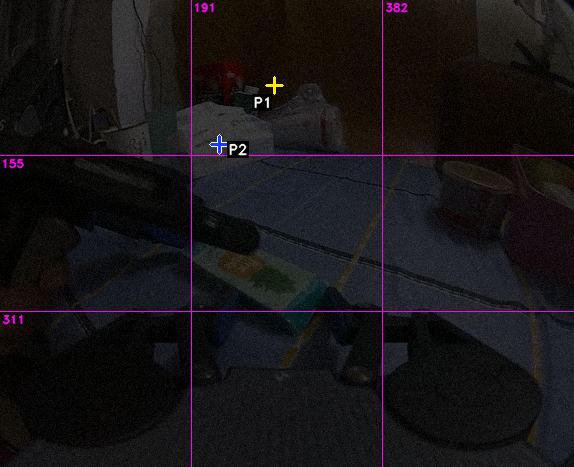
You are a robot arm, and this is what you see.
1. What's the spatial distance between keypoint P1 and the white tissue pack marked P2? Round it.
about 12 inches
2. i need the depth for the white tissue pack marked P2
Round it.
about 14 inches
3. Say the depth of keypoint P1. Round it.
about 22 inches
